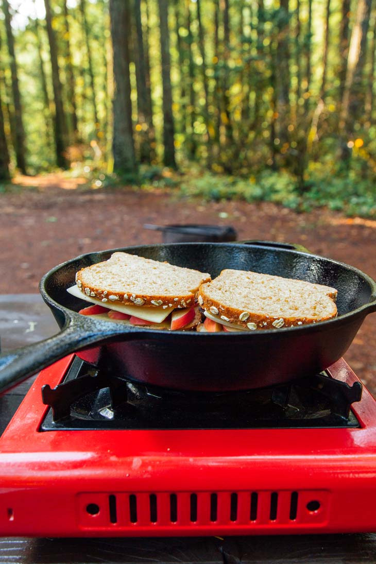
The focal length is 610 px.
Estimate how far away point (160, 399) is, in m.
0.485
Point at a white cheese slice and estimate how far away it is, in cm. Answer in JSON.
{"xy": [126, 309], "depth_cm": 50.9}
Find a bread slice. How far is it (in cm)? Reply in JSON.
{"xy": [266, 300], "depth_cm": 51.1}
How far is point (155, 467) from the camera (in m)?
0.420
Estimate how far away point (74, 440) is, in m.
0.440
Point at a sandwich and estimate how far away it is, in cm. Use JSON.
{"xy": [141, 291], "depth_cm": 50.5}
